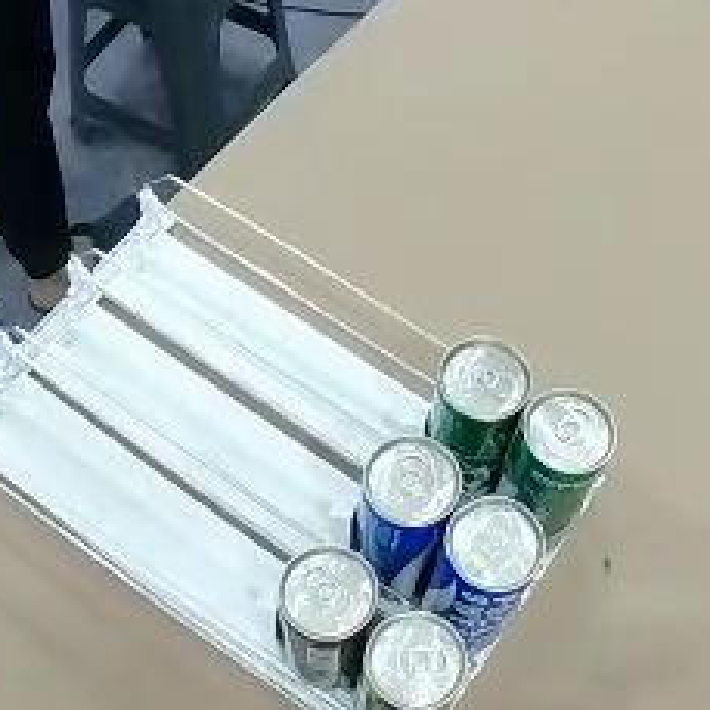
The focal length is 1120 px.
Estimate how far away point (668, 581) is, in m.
0.717
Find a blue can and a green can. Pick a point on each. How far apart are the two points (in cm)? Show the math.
Blue can: pixel (413, 479), depth ≈ 57.8 cm
Green can: pixel (565, 441), depth ≈ 59.5 cm
Gap across the image ≈ 8.4 cm
Depth gap = 59.5 - 57.8 = 1.7 cm
Straight-line distance = √(gap across the image² + depth gap²) = √(8.4² + 1.7²) = 8.6 cm
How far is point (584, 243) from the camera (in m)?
0.831
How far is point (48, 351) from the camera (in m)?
0.741
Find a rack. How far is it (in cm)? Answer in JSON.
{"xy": [193, 417], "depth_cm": 73.1}
